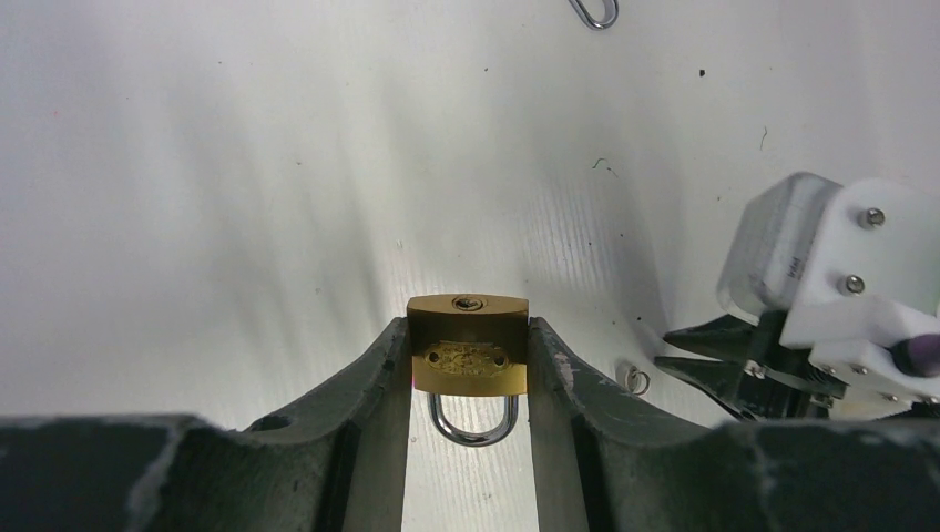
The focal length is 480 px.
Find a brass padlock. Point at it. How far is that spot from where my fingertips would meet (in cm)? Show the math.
Where the fingertips would meet: at (471, 327), depth ≈ 14.9 cm
Brass padlock: at (468, 327), depth ≈ 13.9 cm
Ahead = object depth - fingertip depth = 13.9 - 14.9 = -1.0 cm
Right of the fingertips ≈ -0.1 cm
Down from the fingertips ≈ -0.1 cm
Distance = sqrt(ahead^2 + right^2 + down^2) = sqrt((-1.0)^2 + (-0.1)^2 + (-0.1)^2) = 1.0 cm
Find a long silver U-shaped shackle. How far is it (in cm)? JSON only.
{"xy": [468, 438], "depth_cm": 16.6}
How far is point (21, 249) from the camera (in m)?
0.181
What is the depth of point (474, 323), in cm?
13.8
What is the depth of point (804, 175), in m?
0.128
